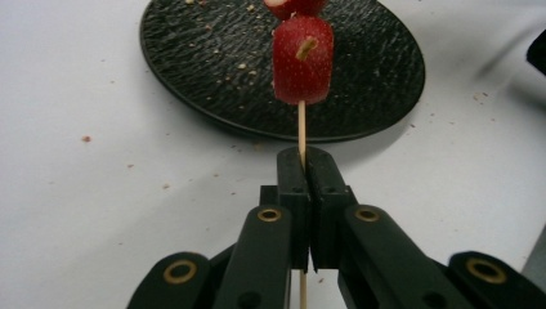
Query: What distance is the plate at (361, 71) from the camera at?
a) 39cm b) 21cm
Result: b
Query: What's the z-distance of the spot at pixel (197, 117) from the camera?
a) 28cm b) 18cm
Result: b
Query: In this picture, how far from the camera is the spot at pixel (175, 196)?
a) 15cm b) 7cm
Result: a
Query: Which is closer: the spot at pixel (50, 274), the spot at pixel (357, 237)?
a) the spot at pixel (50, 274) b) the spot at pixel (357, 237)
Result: b
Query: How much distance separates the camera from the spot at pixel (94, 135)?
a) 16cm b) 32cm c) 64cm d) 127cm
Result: a
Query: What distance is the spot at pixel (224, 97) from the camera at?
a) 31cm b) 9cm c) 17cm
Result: c
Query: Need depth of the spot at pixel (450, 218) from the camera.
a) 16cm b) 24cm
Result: a
